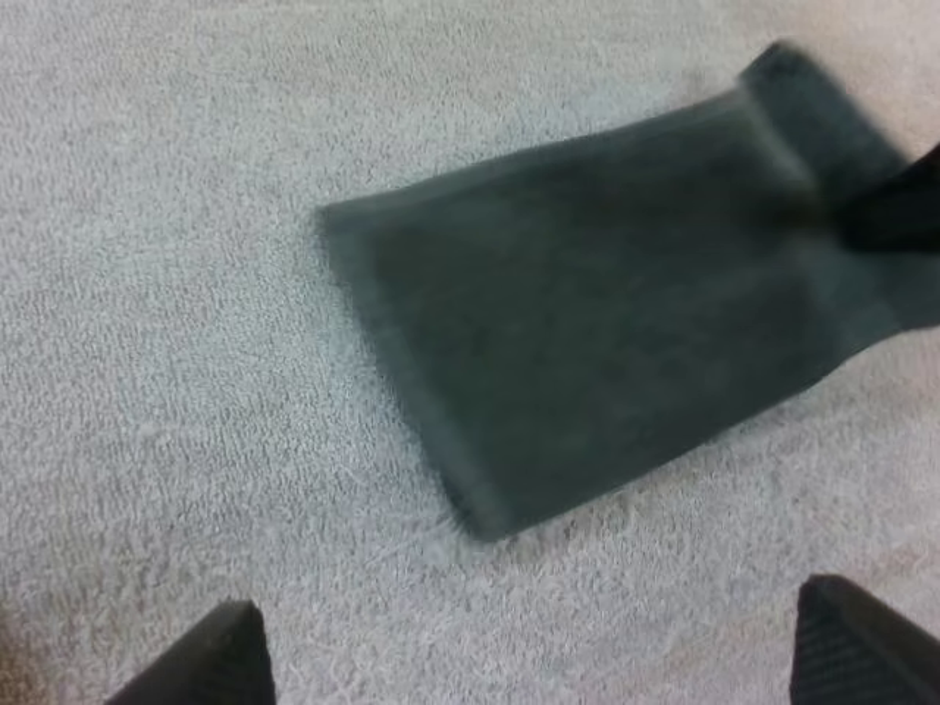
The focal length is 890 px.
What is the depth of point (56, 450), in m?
0.284
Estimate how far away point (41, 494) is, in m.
0.279
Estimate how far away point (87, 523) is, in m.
0.283
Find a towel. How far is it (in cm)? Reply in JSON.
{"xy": [588, 325], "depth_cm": 34.6}
